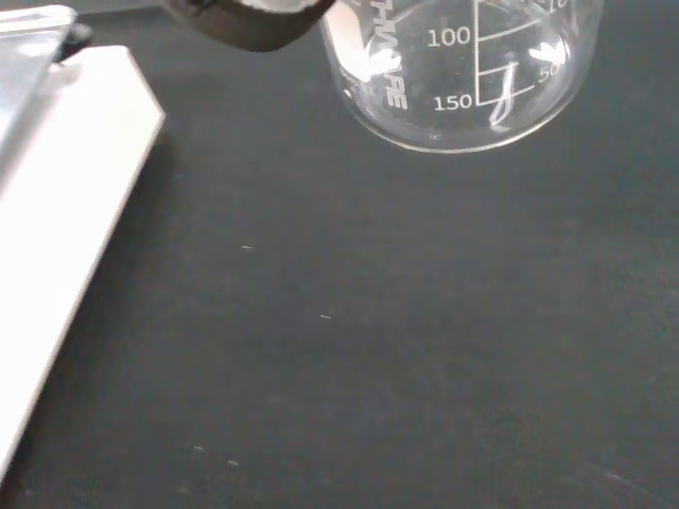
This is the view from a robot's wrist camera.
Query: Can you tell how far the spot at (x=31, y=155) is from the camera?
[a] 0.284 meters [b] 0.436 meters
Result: [a]
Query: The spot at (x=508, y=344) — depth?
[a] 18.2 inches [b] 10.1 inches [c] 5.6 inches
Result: [b]
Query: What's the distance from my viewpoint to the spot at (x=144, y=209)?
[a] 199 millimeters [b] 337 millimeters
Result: [b]
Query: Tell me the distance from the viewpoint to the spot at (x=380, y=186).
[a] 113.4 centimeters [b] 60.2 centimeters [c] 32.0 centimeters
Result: [c]
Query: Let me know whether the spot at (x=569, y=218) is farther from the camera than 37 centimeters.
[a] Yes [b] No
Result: [b]
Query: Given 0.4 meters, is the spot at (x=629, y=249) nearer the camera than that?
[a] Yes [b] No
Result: [a]
